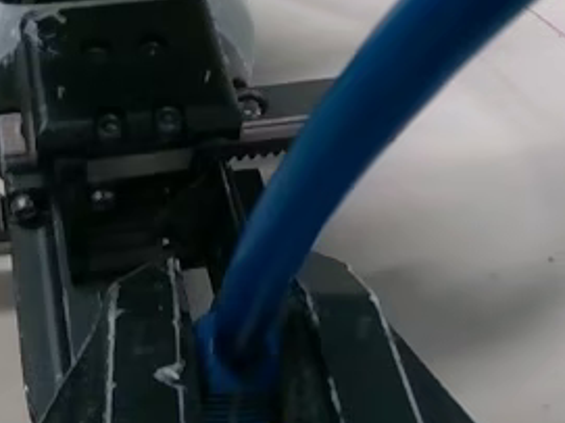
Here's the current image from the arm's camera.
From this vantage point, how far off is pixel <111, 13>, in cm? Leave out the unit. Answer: 12.7
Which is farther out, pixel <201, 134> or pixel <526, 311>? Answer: pixel <526, 311>
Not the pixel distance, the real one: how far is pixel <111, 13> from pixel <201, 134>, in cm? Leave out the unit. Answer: 2.4
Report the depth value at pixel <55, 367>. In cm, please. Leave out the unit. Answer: 11.8
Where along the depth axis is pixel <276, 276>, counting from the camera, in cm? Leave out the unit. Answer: 7.3
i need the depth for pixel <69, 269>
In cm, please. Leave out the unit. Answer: 12.5
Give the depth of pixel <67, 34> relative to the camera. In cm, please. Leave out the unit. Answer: 12.4
